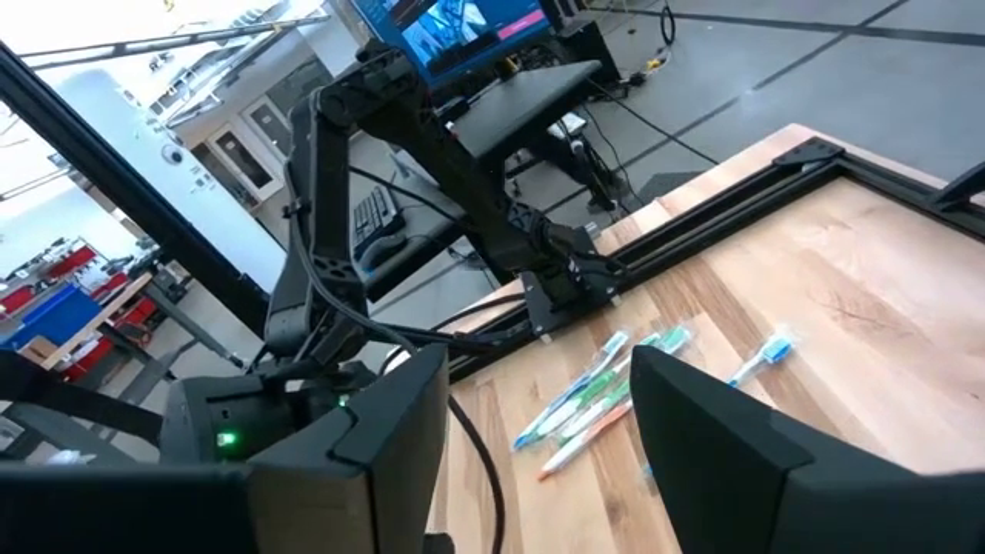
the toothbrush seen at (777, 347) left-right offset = Right: 257mm.
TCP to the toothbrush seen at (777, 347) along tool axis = 320mm.
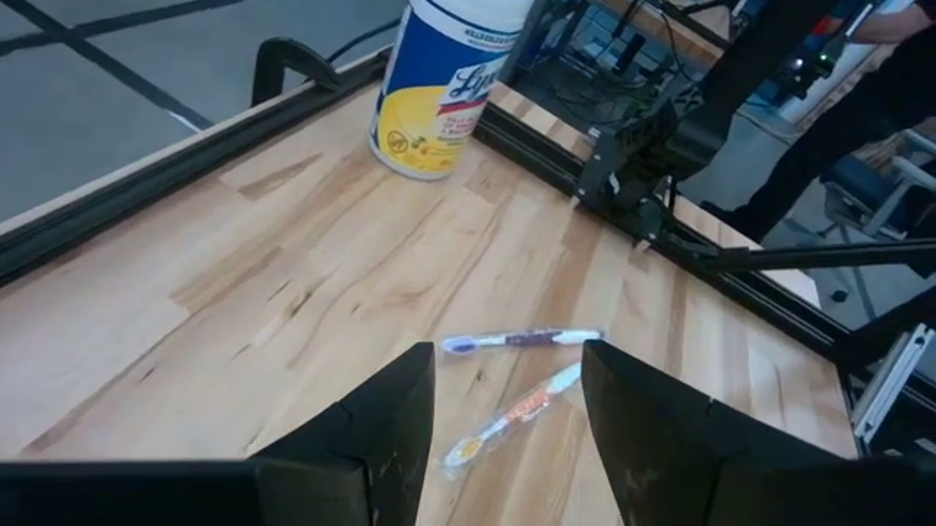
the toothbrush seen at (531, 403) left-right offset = Right: 39mm.
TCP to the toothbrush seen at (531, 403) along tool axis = 235mm.
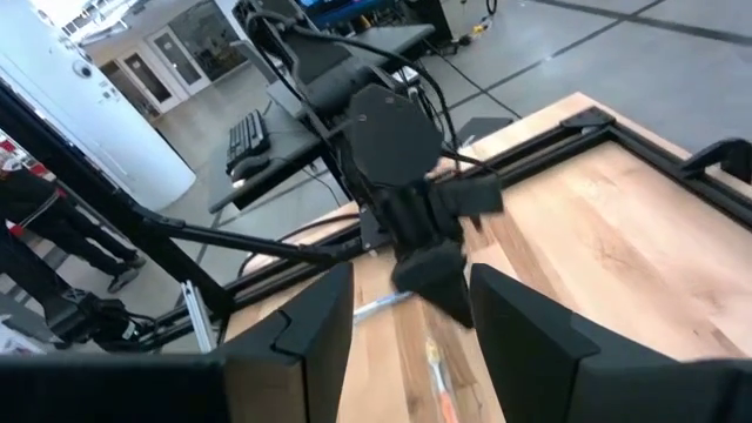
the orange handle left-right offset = Right: 65mm.
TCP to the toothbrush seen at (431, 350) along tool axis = 278mm.
